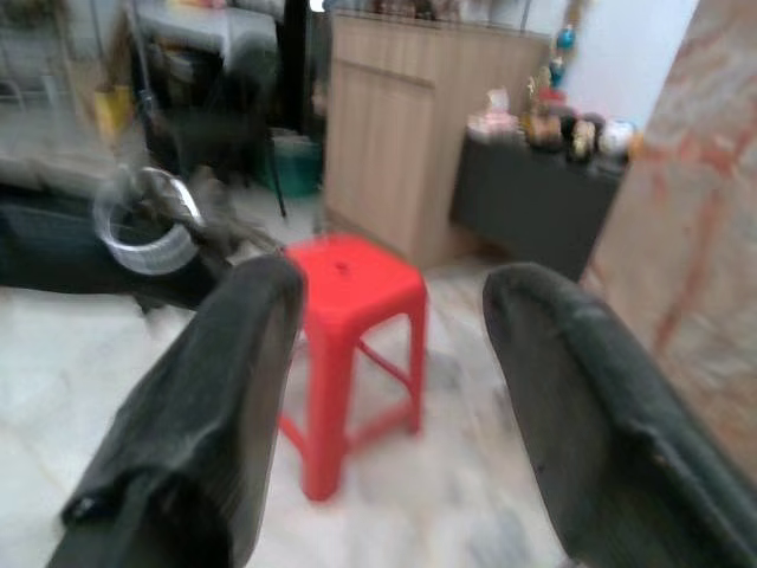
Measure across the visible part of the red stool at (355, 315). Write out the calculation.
Physical span ≈ 44.1 cm
Endpoints: (348, 452), (360, 239)
Span in the image = √((360 − 348)² + (452 − 239)²) = 213 px
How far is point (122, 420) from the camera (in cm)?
6.1
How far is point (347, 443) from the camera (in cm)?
93.7
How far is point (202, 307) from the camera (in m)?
0.071
